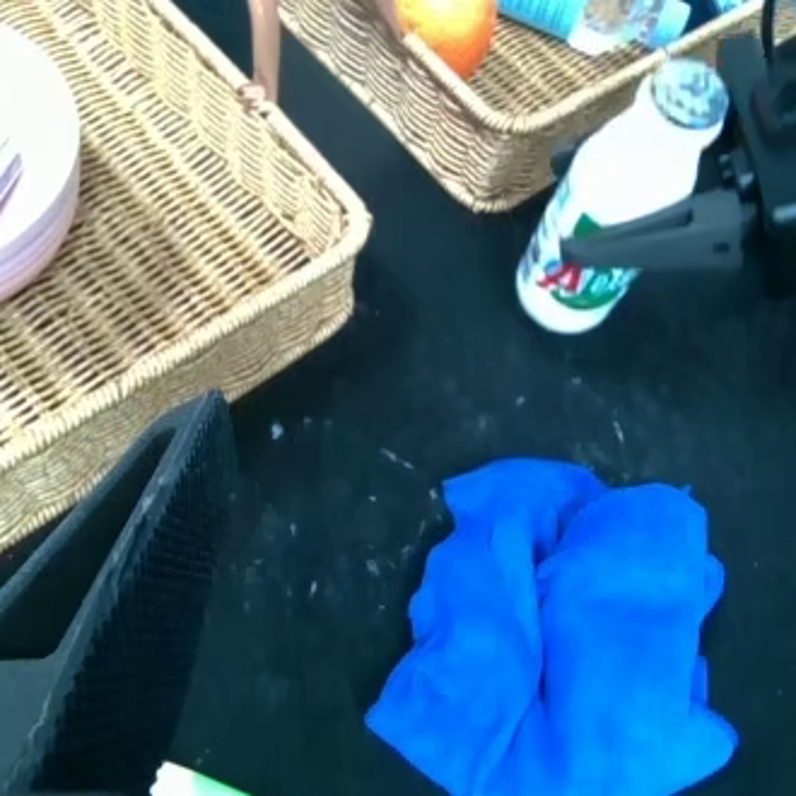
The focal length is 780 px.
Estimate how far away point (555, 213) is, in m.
0.36
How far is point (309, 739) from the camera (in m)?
0.32
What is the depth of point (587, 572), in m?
0.32
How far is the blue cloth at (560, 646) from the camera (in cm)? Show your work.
True size ≈ 12.9 cm
Endpoints: (411, 614), (708, 679)
Apparent size = √((708 - 411)² + (679 - 614)²) = 304 px
Depth = focal length × true size / apparent size = 780 × 12.9 / 304 = 33.1 cm
